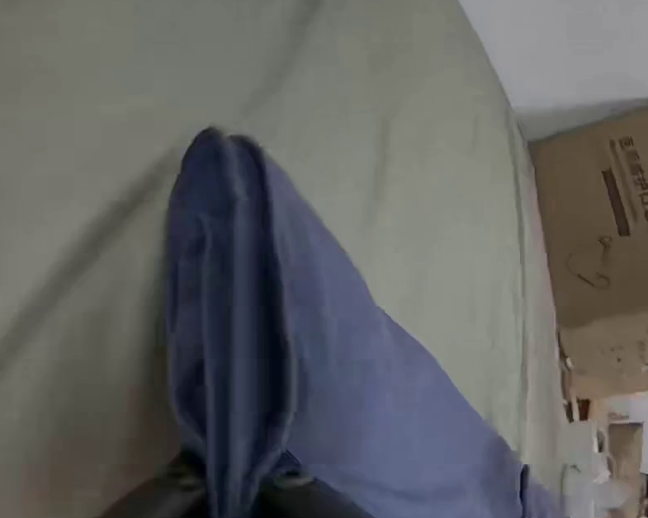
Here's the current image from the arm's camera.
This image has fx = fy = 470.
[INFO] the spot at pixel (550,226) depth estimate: 115.6 cm.
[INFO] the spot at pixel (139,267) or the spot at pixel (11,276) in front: The spot at pixel (11,276).
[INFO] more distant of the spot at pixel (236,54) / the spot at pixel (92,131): The spot at pixel (236,54).
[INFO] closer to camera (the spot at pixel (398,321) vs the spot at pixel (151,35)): The spot at pixel (151,35).
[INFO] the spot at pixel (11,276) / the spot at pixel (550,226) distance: 124.7 cm.
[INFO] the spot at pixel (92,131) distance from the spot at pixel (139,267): 5.4 cm.
